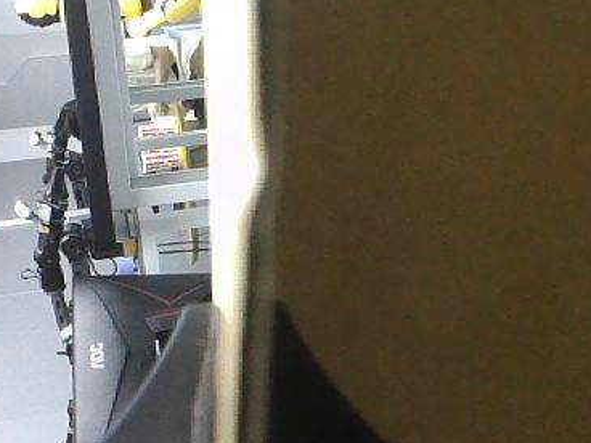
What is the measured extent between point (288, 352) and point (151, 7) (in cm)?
347.1

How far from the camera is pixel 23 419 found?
10.696 ft

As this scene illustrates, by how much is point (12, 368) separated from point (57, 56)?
2.158 m

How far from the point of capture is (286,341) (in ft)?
0.339

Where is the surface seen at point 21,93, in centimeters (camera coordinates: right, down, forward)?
(-174.1, -81.0, 489.7)

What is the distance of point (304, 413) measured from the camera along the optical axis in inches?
3.43

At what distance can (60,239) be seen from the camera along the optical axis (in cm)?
206.0

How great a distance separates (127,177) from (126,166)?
3.1 centimetres

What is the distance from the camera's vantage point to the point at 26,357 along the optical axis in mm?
3541

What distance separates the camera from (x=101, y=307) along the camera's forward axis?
170.6 cm

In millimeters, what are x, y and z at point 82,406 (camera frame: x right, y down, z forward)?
(-403, 350, 1515)

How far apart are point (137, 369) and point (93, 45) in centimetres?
70.1

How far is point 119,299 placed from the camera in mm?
1719

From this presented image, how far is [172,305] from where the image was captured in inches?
66.19

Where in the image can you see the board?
[492, 129]
